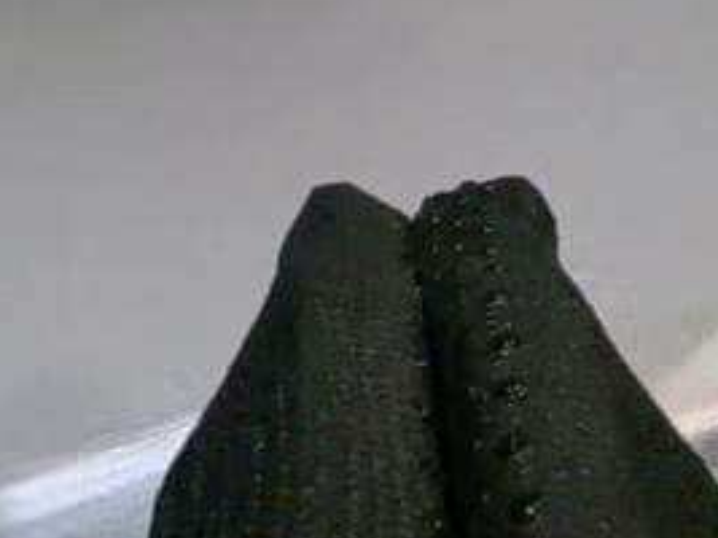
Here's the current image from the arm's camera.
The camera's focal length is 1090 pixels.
Q: In this picture, how far from the camera is the spot at <71, 474>? Report lengths in millimeters. Roughly is fine.
A: 198 millimeters
Q: Camera distance of the spot at <84, 525>? Report lengths in millimeters. Roughly is fine.
A: 190 millimeters
Q: How far does the camera sit from the spot at <227, 426>? Report lengths in millimeters. Roughly is fine.
A: 69 millimeters
